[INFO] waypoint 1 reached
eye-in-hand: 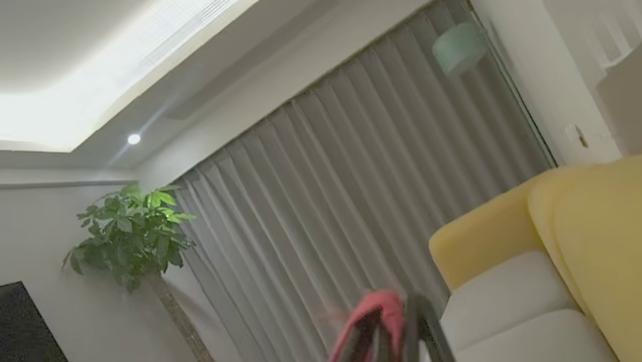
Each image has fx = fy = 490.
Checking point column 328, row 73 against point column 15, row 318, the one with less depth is point column 15, row 318.
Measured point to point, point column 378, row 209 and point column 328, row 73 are 3.6 feet apart.
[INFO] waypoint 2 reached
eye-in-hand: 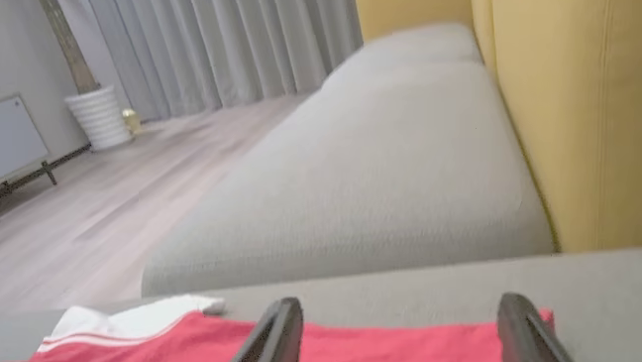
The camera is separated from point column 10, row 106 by 9.0 feet.
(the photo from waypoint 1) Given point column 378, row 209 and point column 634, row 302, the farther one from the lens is point column 378, row 209.
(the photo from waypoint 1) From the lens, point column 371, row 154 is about 12.6 feet away.
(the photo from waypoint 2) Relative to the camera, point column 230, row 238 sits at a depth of 2.2 feet.
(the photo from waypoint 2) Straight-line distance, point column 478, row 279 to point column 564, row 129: 0.8 feet.
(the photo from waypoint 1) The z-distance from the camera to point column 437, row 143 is 12.0 feet.
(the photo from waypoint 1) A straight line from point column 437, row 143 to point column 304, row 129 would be 3.4 feet long.
